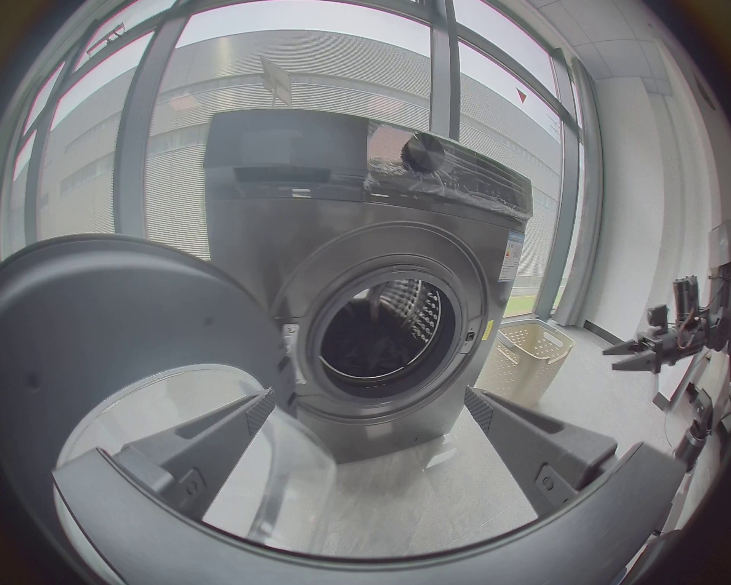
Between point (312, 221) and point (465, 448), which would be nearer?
point (312, 221)

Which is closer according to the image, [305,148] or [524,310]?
[305,148]

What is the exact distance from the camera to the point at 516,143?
2.938 ft

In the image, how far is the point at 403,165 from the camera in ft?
0.77

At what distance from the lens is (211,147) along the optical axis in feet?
0.55

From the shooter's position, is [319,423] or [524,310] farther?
[524,310]

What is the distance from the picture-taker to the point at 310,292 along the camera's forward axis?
28.1 centimetres

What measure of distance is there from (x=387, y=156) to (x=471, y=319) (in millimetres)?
355

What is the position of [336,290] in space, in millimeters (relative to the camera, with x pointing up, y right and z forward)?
(2, -41, 292)

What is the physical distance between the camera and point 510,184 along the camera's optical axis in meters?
0.29

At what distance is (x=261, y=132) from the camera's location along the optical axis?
0.18m

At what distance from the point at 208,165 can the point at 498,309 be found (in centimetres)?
58.1

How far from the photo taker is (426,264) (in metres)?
0.32

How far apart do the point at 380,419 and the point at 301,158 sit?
0.55 metres

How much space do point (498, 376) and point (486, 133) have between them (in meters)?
1.27

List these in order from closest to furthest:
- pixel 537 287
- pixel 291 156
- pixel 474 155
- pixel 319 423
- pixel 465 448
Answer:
1. pixel 291 156
2. pixel 474 155
3. pixel 319 423
4. pixel 465 448
5. pixel 537 287

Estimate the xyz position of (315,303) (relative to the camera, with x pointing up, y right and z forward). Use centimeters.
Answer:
(-1.8, -7.2, 29.1)

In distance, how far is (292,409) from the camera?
280 millimetres

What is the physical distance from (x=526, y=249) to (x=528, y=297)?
0.55m

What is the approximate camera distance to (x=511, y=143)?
88.5cm

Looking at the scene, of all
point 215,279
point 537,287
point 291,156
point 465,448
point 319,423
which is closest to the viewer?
point 215,279

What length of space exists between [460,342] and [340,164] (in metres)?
0.42

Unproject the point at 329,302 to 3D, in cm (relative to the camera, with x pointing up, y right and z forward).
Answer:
(-1.5, -5.1, 29.3)
